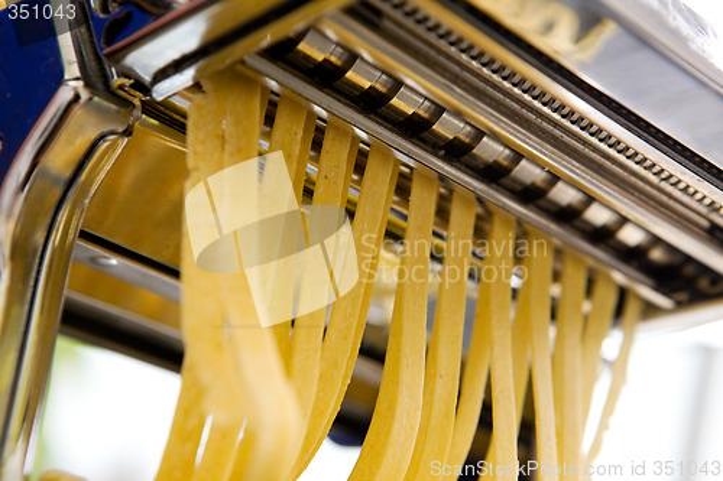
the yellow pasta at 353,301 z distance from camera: 12.9 inches.
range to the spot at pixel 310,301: 12.4 inches.
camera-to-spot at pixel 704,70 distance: 12.3 inches.
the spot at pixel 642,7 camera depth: 11.7 inches.
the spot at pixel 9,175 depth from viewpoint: 11.8 inches.
